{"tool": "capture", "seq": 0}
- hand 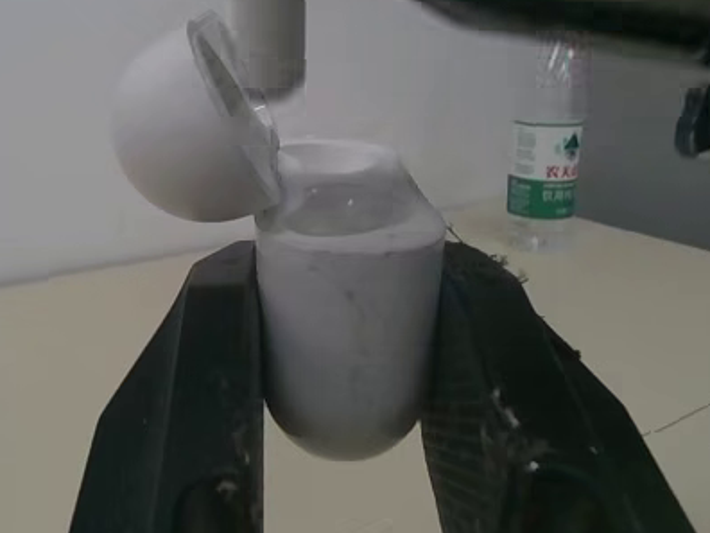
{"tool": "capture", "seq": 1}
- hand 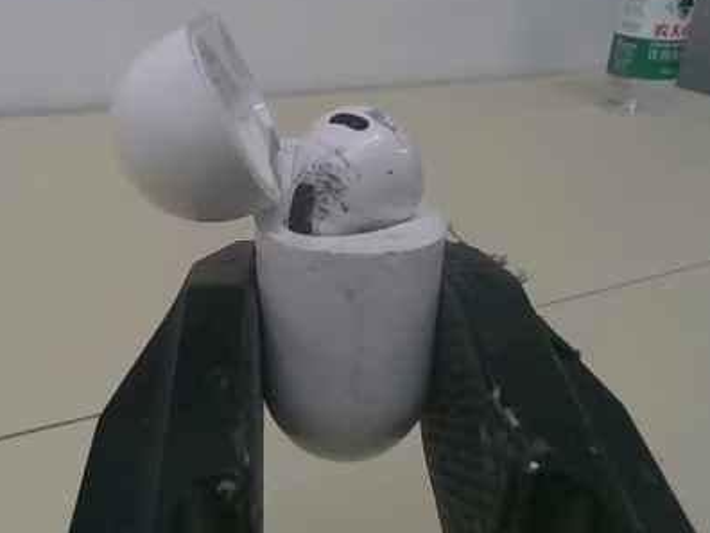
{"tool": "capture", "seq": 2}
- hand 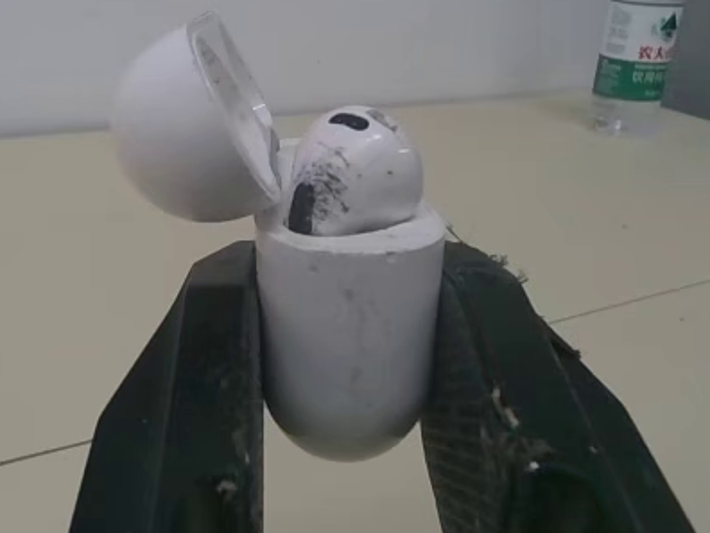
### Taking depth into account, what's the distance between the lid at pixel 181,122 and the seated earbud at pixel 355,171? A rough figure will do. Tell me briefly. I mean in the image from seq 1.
I'd say 2 centimeters.

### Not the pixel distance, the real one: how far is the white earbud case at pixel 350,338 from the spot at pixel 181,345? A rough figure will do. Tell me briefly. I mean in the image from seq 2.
The distance is about 2 centimeters.

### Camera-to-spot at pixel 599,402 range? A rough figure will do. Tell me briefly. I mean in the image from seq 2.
That's 7 centimeters.

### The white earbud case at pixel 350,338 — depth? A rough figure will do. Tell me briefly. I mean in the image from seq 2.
I'd say 7 centimeters.

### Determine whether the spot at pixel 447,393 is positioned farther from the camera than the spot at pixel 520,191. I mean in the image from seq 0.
No

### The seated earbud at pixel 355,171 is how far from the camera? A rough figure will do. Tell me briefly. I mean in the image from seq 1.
About 7 centimeters from the camera.

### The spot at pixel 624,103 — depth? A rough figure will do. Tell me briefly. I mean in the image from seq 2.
71 centimeters, roughly.

